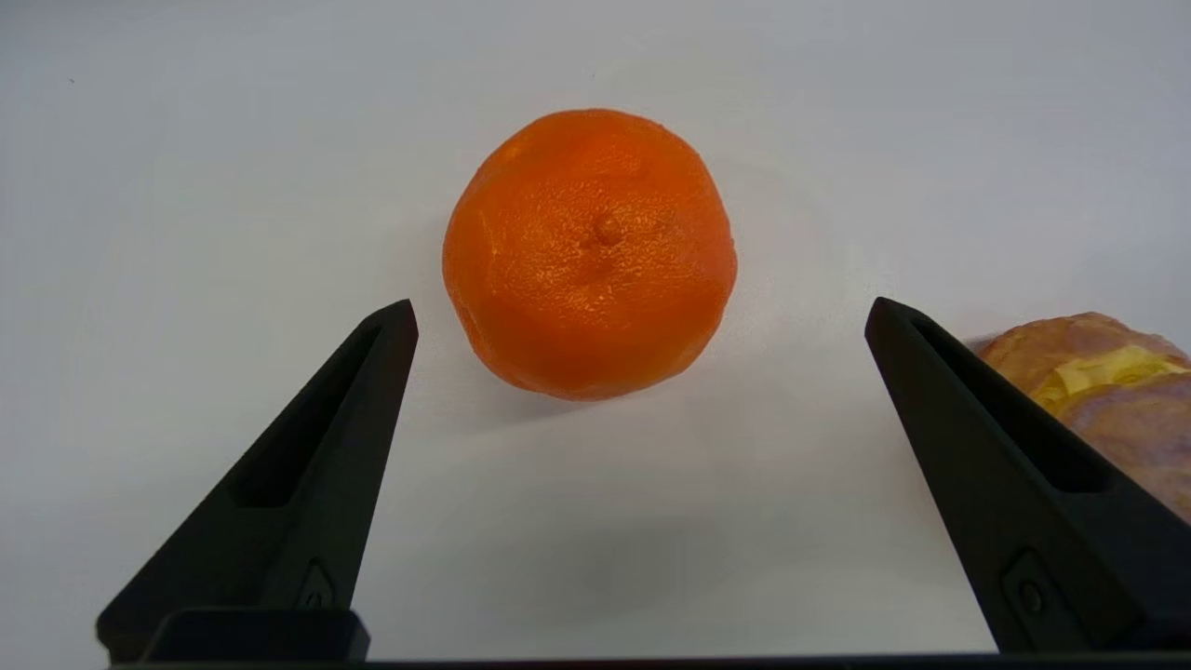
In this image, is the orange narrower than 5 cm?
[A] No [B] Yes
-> [A]
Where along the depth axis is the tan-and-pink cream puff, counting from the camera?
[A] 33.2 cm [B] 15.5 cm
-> [B]
